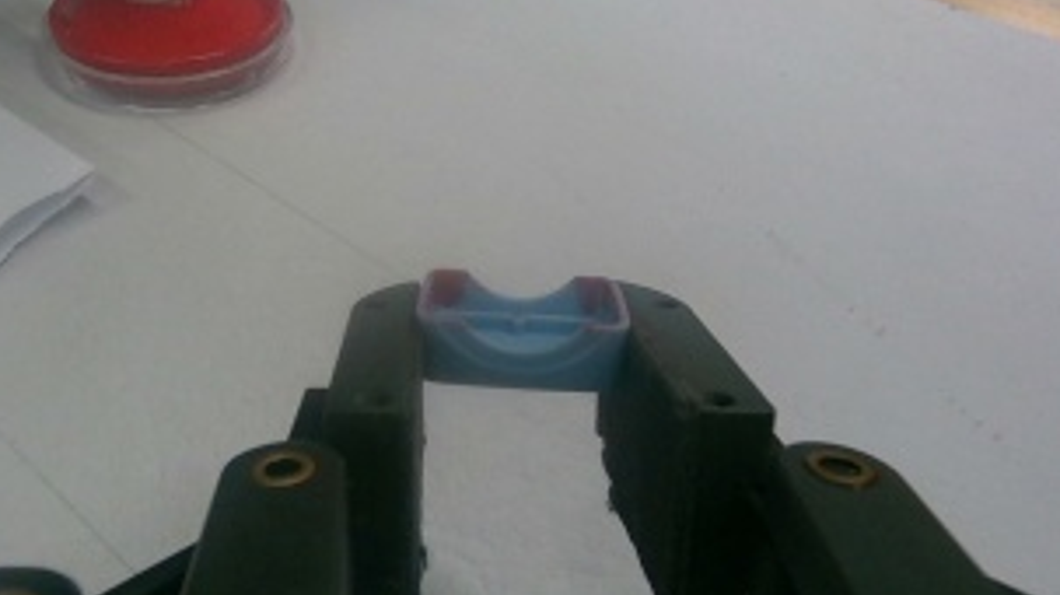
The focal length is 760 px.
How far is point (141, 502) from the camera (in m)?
0.150
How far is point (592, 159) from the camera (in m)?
0.239
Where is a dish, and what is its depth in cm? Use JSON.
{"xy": [169, 26], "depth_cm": 24.7}
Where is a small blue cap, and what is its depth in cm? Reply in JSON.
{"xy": [519, 334], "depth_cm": 8.5}
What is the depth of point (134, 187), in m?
0.213
